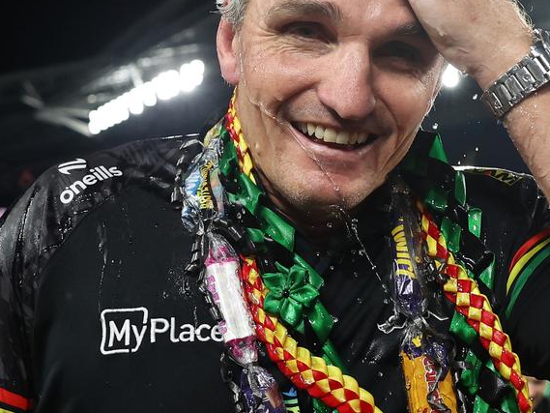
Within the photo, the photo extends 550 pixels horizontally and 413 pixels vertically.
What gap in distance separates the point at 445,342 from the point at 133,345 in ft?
1.72

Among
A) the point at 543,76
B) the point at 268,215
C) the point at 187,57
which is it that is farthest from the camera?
the point at 187,57

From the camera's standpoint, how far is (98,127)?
18987 millimetres

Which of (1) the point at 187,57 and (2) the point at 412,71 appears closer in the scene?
(2) the point at 412,71

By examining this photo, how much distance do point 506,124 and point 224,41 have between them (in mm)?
654

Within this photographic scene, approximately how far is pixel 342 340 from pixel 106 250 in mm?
436

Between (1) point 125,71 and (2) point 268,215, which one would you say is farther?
(1) point 125,71

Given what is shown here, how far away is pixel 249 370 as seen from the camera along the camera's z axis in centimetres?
157

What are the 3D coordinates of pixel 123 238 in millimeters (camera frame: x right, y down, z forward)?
(-263, 55, 1710)

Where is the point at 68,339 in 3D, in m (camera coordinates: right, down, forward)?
(-0.33, 0.22, 1.59)

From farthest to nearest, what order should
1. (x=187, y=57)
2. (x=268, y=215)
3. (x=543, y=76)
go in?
(x=187, y=57) → (x=268, y=215) → (x=543, y=76)

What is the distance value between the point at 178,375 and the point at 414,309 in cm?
42

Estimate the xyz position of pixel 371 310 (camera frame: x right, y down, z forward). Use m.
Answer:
(0.17, 0.19, 1.70)

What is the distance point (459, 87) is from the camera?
3516 mm

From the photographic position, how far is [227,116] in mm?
1926

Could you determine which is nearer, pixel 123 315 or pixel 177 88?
pixel 123 315

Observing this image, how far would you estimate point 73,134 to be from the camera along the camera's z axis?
73.3ft

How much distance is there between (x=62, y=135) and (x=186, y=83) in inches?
299

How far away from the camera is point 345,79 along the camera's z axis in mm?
1574

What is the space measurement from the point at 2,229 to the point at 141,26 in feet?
46.3

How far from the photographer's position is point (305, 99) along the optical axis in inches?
64.1

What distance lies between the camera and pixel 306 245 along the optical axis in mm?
1761

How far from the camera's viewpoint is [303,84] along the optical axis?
162 cm
